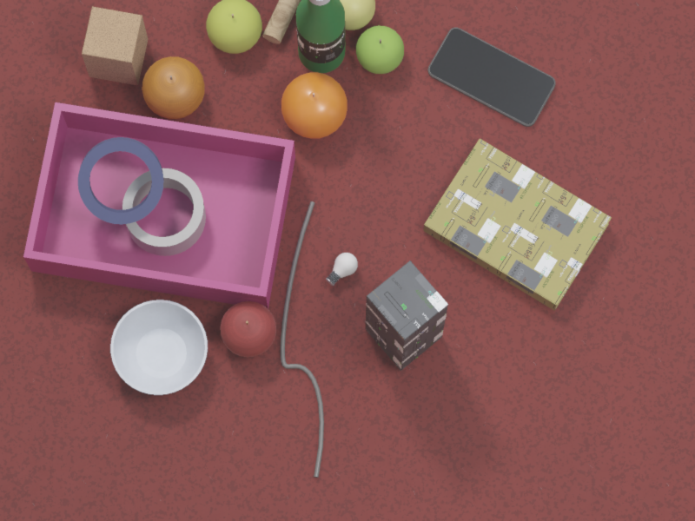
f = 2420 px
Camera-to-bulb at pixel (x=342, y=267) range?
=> 299 centimeters
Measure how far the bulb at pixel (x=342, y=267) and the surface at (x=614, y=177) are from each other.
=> 37 centimeters
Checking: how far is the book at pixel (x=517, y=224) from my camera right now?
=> 300 centimeters
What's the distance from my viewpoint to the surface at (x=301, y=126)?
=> 300 centimeters
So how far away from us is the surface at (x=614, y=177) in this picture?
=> 305 centimeters
